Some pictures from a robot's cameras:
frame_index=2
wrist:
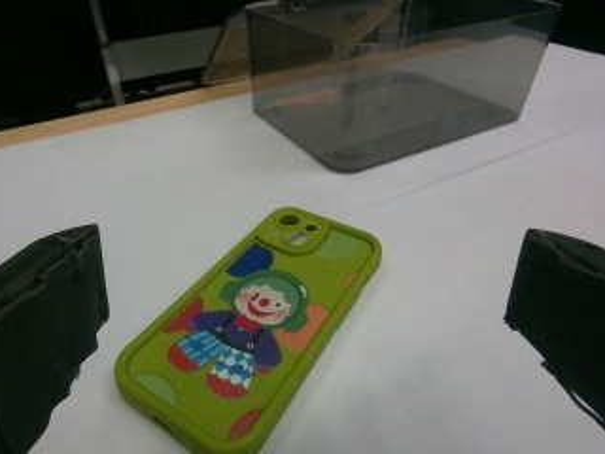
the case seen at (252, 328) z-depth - 0.197 m
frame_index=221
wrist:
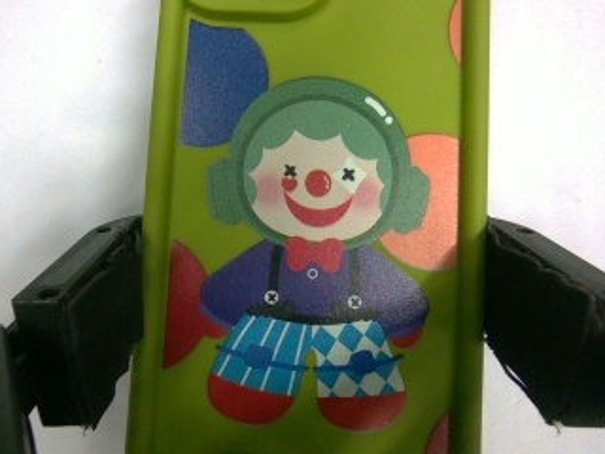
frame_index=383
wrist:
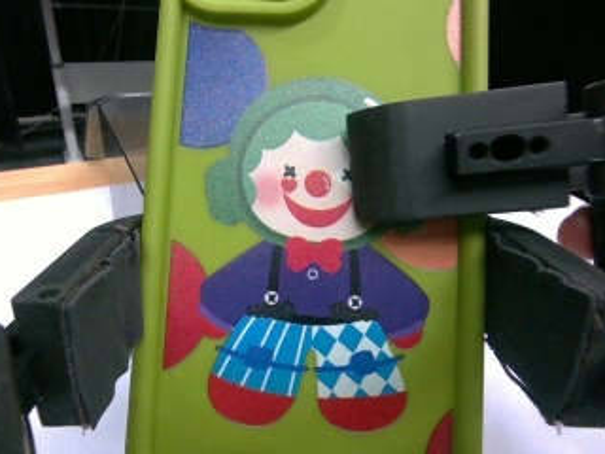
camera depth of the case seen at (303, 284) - 0.084 m
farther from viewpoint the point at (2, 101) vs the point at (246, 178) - the point at (2, 101)
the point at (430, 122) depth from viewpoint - 0.074 m
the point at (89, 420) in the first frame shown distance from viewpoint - 0.169 m
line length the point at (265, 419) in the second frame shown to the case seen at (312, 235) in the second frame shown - 0.037 m
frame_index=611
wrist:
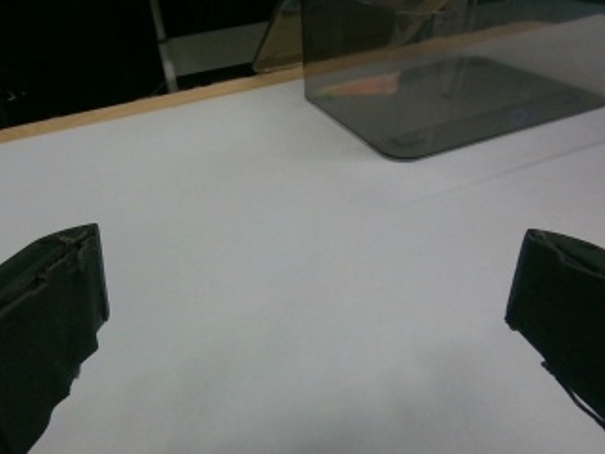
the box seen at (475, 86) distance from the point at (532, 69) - 0.049 m
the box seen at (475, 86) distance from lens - 0.289 m
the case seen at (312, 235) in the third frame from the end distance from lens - 0.084 m
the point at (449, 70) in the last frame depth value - 0.271 m
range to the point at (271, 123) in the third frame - 0.086 m
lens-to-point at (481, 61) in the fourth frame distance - 0.278 m
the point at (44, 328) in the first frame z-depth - 0.064 m
